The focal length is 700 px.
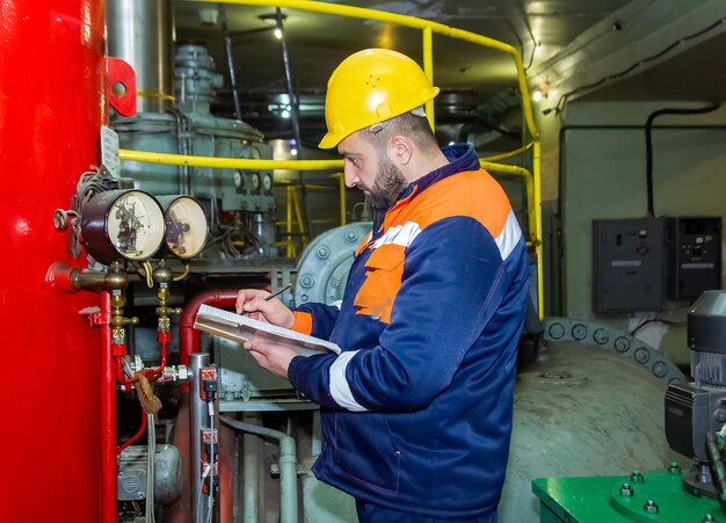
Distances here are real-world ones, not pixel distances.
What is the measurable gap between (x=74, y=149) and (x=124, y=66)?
53 centimetres

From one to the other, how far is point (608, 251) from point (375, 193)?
5675mm

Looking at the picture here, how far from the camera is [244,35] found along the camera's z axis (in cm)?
691

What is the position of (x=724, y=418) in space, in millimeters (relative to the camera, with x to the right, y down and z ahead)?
(775, 336, 1491)

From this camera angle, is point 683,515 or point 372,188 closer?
point 683,515

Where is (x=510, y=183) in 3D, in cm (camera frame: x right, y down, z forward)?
(203, -106, 953)

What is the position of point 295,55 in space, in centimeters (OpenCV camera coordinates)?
(-75, -229, 770)

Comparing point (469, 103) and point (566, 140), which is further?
point (469, 103)

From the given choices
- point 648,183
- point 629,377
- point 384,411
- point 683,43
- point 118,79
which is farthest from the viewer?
point 648,183

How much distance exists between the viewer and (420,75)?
1.75 metres

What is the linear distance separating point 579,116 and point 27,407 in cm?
662

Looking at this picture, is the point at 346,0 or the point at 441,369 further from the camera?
the point at 346,0

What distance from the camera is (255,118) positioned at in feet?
28.9

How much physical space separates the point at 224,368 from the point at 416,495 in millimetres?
1454

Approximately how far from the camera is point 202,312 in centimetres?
160

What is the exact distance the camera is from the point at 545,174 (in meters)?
7.68

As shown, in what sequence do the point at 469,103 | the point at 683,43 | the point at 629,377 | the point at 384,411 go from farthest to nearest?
the point at 469,103 → the point at 683,43 → the point at 629,377 → the point at 384,411

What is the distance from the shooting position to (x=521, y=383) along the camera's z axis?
328 cm

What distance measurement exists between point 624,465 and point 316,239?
1.54m

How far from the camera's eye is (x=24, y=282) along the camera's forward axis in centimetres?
141

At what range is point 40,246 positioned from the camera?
1.46 m

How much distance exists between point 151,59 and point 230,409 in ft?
8.12

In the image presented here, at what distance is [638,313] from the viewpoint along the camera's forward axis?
281 inches
